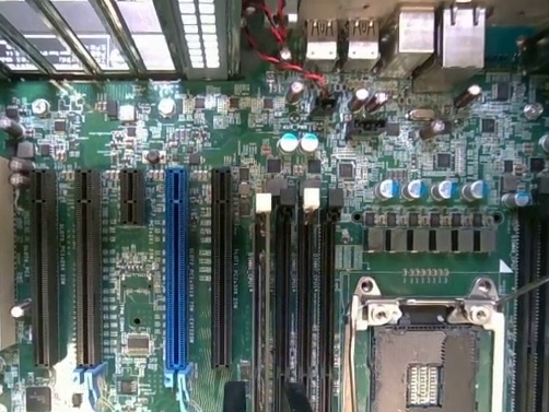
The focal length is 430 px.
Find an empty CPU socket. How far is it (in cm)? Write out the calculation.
Pixel: (428, 374)
Opposite edges: (374, 380), (475, 384)
Span in the image = sqrt((475 - 374)^2 + (384 - 380)^2) = 101 px
Physical span ≈ 4.8 cm
Distance from the camera = focal length * physical span / span in the image = 430 * 4.8 / 101 = 20.4 cm
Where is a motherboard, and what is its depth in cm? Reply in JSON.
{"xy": [145, 324], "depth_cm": 20.2}
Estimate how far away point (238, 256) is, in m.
0.20
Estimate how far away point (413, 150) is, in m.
0.20
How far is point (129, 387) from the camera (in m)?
0.20
